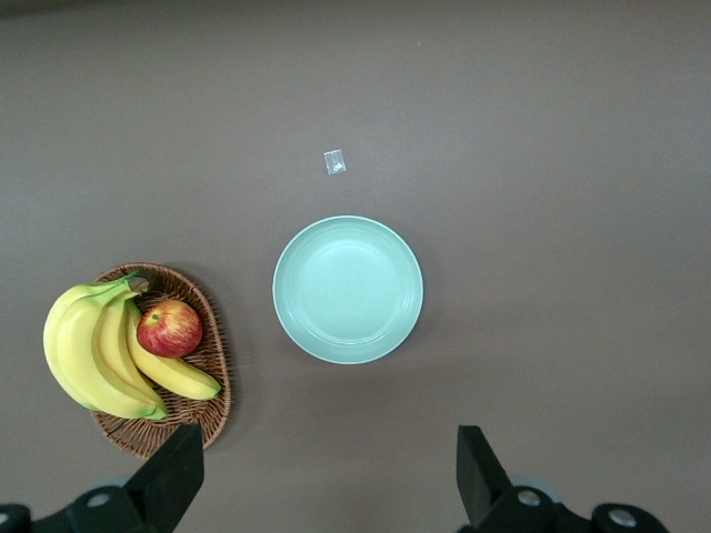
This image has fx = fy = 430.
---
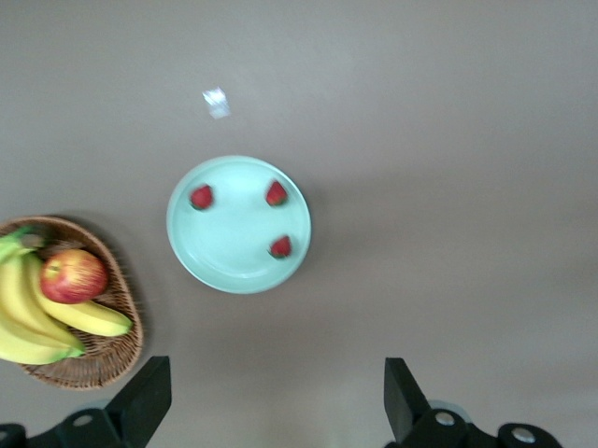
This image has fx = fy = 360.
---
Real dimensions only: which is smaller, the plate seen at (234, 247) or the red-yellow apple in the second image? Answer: red-yellow apple
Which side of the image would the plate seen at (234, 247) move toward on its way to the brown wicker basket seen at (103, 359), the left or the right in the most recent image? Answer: left
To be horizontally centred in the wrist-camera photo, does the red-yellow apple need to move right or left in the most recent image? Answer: right
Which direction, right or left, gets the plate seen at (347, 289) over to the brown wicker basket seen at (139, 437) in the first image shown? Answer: left
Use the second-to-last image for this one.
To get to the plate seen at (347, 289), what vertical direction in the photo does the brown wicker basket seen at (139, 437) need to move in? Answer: up
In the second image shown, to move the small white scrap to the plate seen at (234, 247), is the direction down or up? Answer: down
